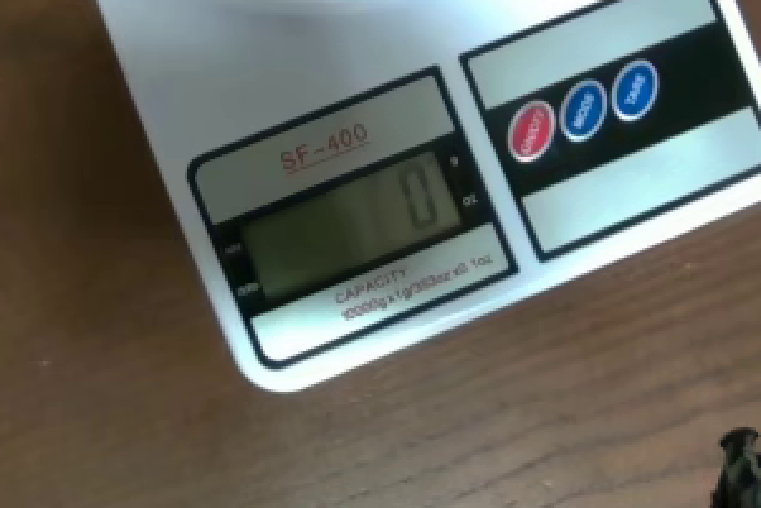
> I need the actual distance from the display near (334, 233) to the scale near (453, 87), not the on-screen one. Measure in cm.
4.7 centimetres
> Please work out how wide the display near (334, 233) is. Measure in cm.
2.0 centimetres
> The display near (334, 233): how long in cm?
5.1 centimetres
